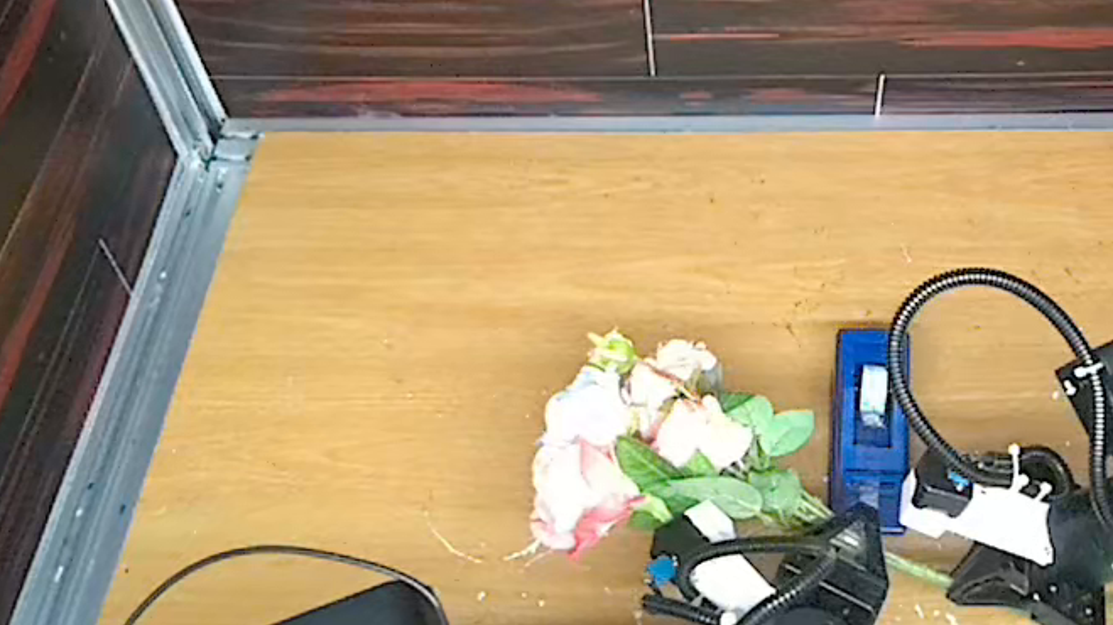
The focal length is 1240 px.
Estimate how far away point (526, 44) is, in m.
1.169
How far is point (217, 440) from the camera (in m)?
1.007
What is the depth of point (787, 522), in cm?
81.3
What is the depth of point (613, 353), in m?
0.824
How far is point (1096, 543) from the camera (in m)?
0.724
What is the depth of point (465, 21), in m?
1.142
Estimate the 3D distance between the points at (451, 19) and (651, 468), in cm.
54.4
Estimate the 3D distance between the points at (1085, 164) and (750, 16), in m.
0.350
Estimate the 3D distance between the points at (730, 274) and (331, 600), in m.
0.642
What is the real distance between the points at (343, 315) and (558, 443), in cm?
37.9
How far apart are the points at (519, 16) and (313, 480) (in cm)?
45.3
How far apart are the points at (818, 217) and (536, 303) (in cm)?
26.9
